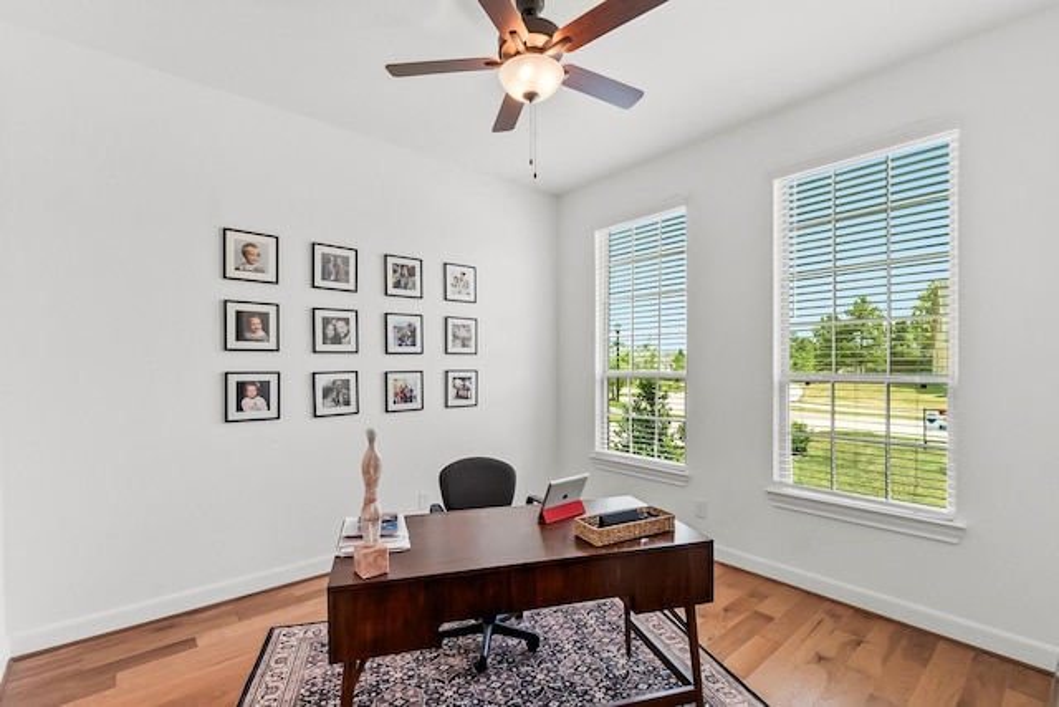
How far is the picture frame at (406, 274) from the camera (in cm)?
372.7
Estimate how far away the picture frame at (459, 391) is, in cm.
405.1
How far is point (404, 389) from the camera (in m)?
3.715
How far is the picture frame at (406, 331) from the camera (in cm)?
373.2
